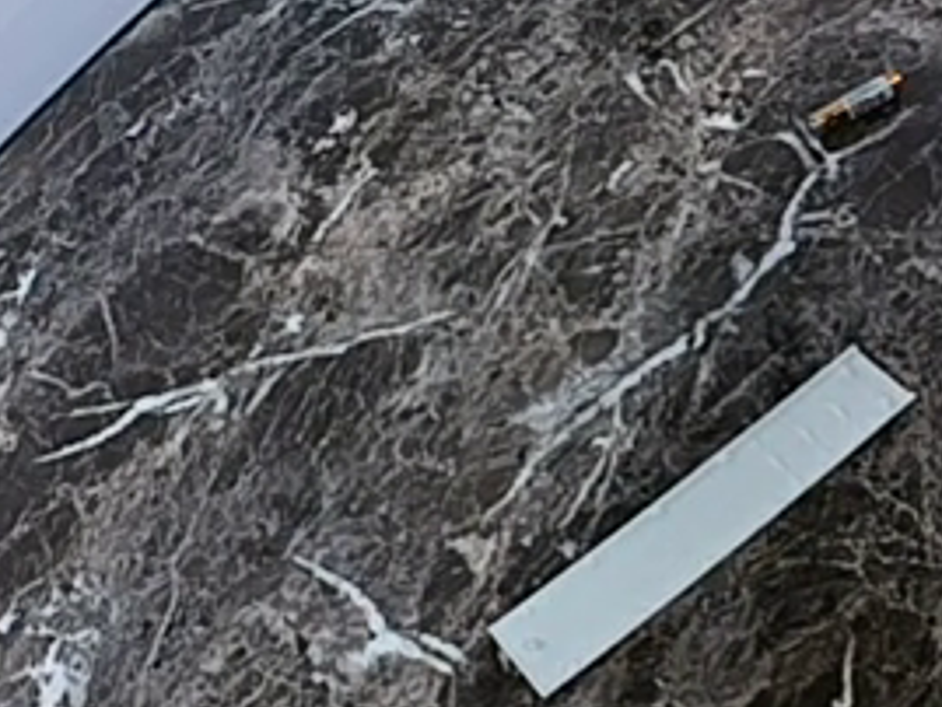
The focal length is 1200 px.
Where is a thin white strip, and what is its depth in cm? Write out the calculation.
Location: (737, 495)
Edge pixels: (514, 666), (888, 376)
Span in the image = sqrt((888 - 514)^2 + (666 - 376)^2) = 473 px
Real span ≈ 14.9 cm
Distance from the camera = focal length * real span / span in the image = 1200 * 14.9 / 473 = 37.8 cm
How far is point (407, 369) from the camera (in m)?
0.422
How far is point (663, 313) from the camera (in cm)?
41.6
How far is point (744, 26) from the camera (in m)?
0.506
